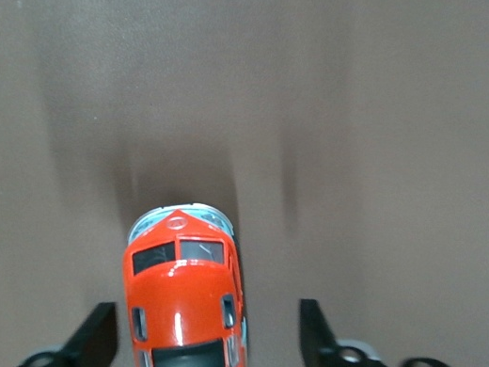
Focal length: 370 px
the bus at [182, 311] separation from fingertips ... 32mm
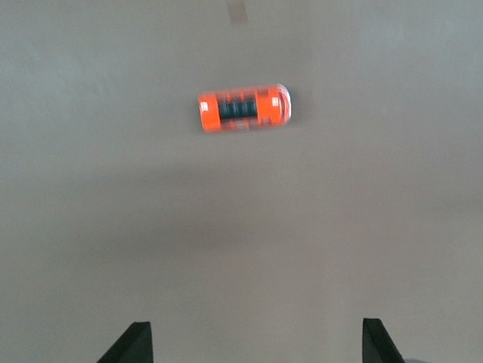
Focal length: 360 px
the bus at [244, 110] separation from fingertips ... 346mm
